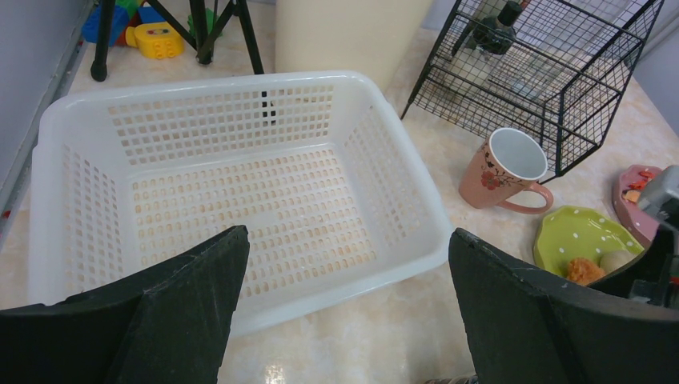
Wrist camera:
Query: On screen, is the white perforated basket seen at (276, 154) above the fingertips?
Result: Yes.
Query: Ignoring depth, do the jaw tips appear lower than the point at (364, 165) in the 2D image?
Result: Yes.
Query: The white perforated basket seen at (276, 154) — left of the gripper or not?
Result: yes
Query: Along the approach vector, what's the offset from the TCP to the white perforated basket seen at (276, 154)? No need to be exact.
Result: The along-axis distance from the fingertips to the white perforated basket seen at (276, 154) works out to 10in.
